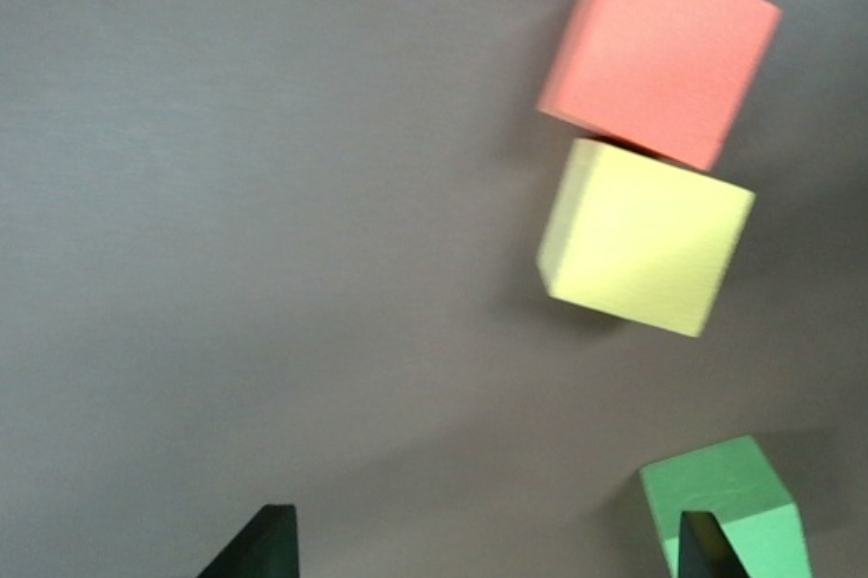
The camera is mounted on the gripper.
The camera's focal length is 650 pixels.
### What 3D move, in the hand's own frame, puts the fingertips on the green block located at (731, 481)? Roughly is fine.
right 11 centimetres, then down 4 centimetres, then forward 14 centimetres

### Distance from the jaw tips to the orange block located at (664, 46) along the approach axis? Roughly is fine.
7 centimetres

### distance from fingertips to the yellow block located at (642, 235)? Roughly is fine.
13 centimetres

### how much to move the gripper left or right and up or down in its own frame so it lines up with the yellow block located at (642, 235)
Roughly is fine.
right 5 centimetres, then up 8 centimetres

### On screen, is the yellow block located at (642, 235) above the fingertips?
yes

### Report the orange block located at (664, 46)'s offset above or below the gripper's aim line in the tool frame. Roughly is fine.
up 14 centimetres

